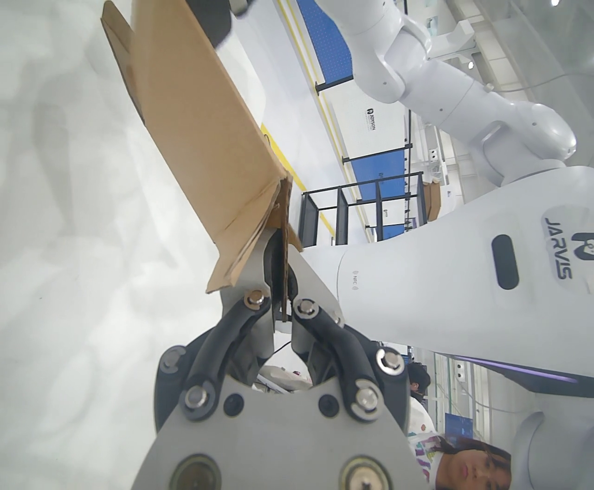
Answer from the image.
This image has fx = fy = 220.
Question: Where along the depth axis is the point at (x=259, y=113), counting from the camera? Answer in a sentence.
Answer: The distance between the camera and the point at (x=259, y=113) comes out to 0.5 metres.

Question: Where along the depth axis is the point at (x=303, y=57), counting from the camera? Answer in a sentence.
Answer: The distance between the camera and the point at (x=303, y=57) comes out to 2.6 metres.

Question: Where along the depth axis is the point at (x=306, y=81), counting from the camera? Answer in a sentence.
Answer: The distance between the camera and the point at (x=306, y=81) comes out to 2.7 metres.

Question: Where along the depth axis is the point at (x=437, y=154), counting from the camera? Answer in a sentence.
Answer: The distance between the camera and the point at (x=437, y=154) comes out to 4.0 metres.

